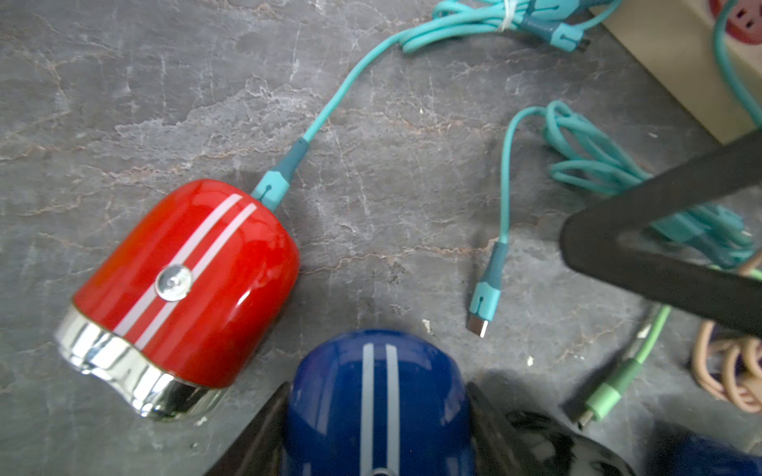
Measuring horizontal pixel position from the image's left edge, is the red shaver at (170, 316) nearer to that edge than the teal plug at (482, 308)?
yes
If the teal plug at (482, 308) drifted to the right in the image, would it gain clearance from the red shaver at (170, 316)?
yes
